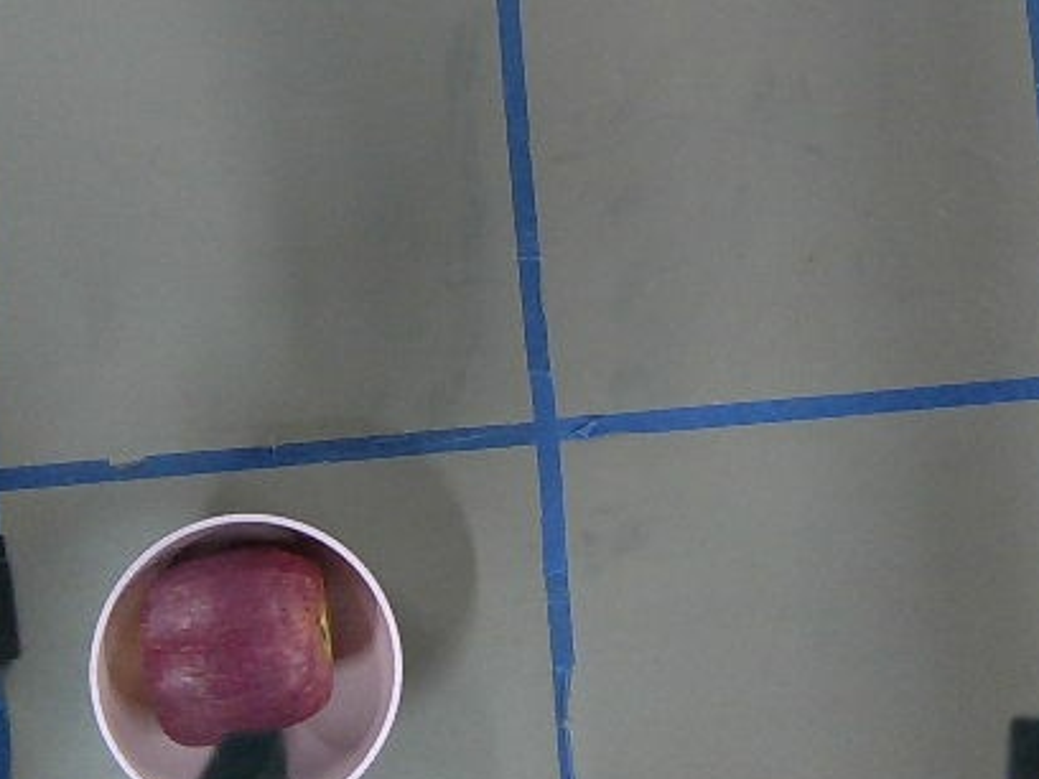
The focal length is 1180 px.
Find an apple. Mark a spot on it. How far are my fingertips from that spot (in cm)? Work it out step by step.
Where the fingertips would meet: at (640, 753), depth ≈ 16.0 cm
Apple: at (233, 617), depth ≈ 45.1 cm
Ahead = object depth - fingertip depth = 45.1 - 16.0 = 29.1 cm
Right of the fingertips ≈ -13.3 cm
Down from the fingertips ≈ 5.3 cm
Distance = √(ahead² + right² + down²) = √(29.1² + (-13.3)² + 5.3²) = 32.4 cm
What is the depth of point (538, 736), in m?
0.510
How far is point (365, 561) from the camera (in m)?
0.512
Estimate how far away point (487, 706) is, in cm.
51.0
